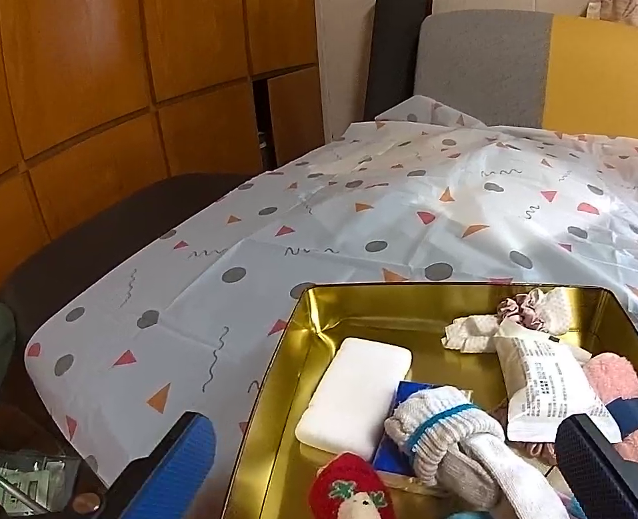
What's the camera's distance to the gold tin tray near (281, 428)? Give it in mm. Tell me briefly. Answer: I'd say 283 mm.
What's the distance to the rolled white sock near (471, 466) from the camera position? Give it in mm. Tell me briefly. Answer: I'd estimate 177 mm.
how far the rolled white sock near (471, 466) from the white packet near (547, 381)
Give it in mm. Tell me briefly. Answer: Best guess: 81 mm.
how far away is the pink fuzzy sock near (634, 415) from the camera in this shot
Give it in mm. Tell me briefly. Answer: Roughly 195 mm from the viewpoint.
